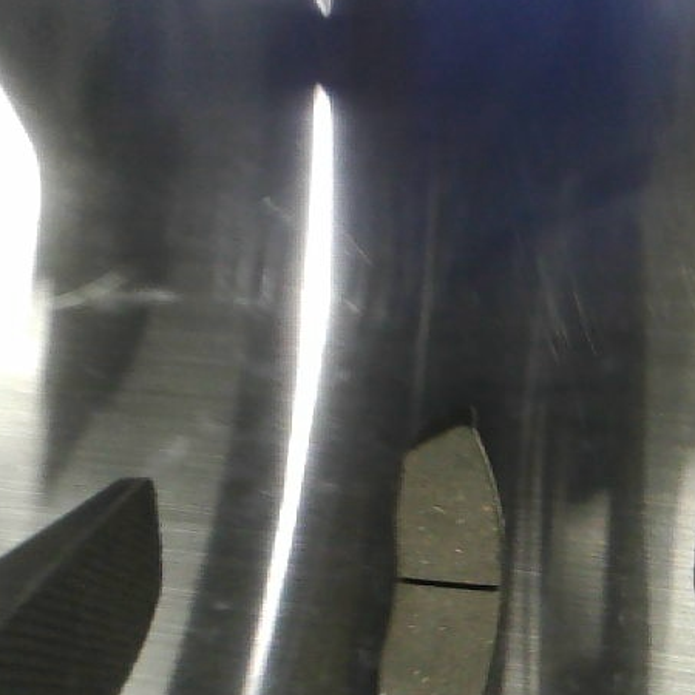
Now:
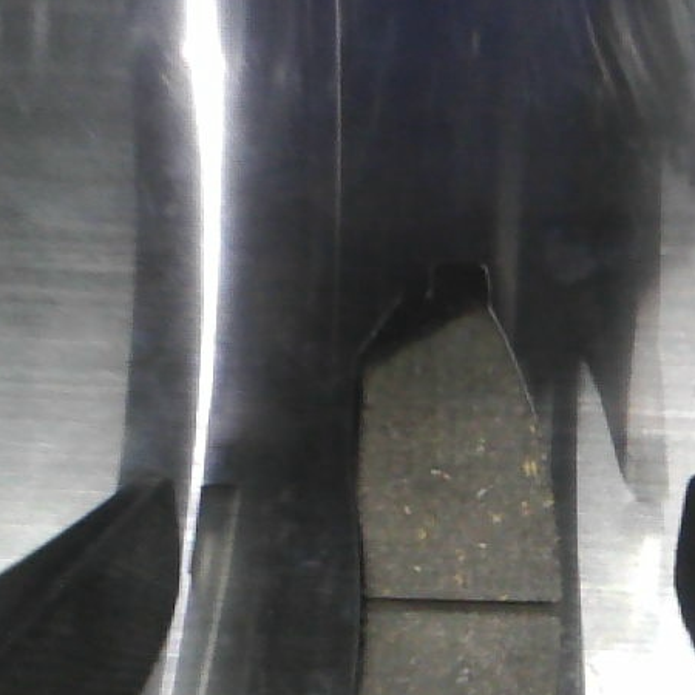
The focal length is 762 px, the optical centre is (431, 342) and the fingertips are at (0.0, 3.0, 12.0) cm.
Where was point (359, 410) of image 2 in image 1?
[400, 474]
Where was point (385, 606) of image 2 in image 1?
[405, 583]
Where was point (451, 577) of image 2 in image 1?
[441, 568]
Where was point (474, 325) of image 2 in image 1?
[460, 432]
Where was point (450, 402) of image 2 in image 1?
[446, 471]
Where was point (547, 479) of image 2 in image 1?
[495, 515]
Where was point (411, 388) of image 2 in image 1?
[427, 463]
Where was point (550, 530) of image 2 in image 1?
[494, 544]
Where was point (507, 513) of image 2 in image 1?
[472, 533]
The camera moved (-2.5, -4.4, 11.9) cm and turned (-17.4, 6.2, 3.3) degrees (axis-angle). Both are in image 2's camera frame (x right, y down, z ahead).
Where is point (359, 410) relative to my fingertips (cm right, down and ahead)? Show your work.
Same point in image 1: (400, 474)
Lens distortion: small
Corrected for the turn = (400, 474) rotated by (17.4, -6.2, -3.3) degrees = (318, 245)
Parallax in y = 245 − 410 = -165 px
Pixels from centre = 245 − 342 = -97 px
Depth = (focal length × move down − pixels from centre × move ahead) ÷ parallax = (762 × (-4.4) − (-97) × 11.9) ÷ (-165) = (-3352.8 − (-1154.3)) ÷ (-165) = -2198.5 ÷ (-165) = 13.3 cm
Right of the camera = (x − centre x) × depth ÷ focal length = (359 − 431) × 13.3 ÷ 762 = -1.3 cm
Down from the camera = (y − centre y) × depth ÷ focal length = (410 − 342) × 13.3 ÷ 762 = 1.2 cm
Offset = (right, down, depth) − fingertips = (-1.3, 1.2, 13.3) − (0.0, 3.0, 12.0) = (-1.3, -1.8, 1.3) cm
Between the fingers? no
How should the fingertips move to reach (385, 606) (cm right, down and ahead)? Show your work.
Same point in image 1: (405, 583)
Lens distortion: small
Corrected for the turn = (405, 583) rotated by (17.4, -6.2, -3.3) degrees = (331, 348)
Parallax in y = 348 − 606 = -258 px
Pixels from centre = 348 − 342 = 6 px
Depth = (focal length × move down − pixels from centre × move ahead) ÷ parallax = (762 × (-4.4) − 6 × 11.9) ÷ (-258) = (-3352.8 − 71.4) ÷ (-258) = -3424.2 ÷ (-258) = 13.3 cm
Right of the camera = (x − centre x) × depth ÷ focal length = (385 − 431) × 13.3 ÷ 762 = -0.8 cm
Down from the camera = (y − centre y) × depth ÷ focal length = (606 − 342) × 13.3 ÷ 762 = 4.6 cm
Offset = (right, down, depth) − fingertips = (-0.8, 4.6, 13.3) − (0.0, 3.0, 12.0) = (-0.8, 1.6, 1.3) cm
Between the fingers? no
